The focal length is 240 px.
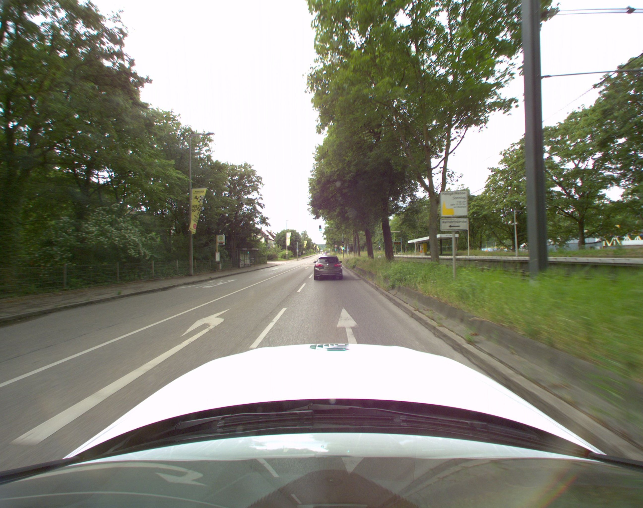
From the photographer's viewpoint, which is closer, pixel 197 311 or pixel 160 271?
pixel 197 311

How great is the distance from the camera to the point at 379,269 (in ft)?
42.1

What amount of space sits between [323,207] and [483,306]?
14015 mm

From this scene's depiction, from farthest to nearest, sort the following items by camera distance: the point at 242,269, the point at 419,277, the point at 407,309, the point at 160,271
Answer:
the point at 242,269
the point at 160,271
the point at 419,277
the point at 407,309

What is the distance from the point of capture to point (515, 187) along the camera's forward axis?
78.9 ft

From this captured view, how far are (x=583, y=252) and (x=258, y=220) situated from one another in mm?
29879

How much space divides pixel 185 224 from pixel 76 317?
16057 mm

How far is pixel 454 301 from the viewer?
4932 millimetres

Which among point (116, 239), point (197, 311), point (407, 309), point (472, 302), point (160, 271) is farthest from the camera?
point (160, 271)

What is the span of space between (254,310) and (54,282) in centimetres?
1015

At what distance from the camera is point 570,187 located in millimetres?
21531

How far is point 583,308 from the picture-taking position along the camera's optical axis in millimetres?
2689

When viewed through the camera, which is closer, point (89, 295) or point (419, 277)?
point (419, 277)

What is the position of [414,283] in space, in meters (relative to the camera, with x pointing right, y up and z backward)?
(2.83, -0.97, -7.66)

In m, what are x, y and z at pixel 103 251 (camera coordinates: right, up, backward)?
(-11.54, 0.06, -12.47)

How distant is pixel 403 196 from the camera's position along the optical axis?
1300 centimetres

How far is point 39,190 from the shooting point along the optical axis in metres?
12.2

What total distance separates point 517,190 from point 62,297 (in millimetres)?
36077

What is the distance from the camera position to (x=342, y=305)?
7168mm

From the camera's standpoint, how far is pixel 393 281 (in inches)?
364

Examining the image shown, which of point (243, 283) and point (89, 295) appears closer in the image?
point (89, 295)

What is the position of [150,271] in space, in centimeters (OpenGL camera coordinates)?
(-1123, -118, -1543)

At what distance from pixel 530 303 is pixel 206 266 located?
2342 cm
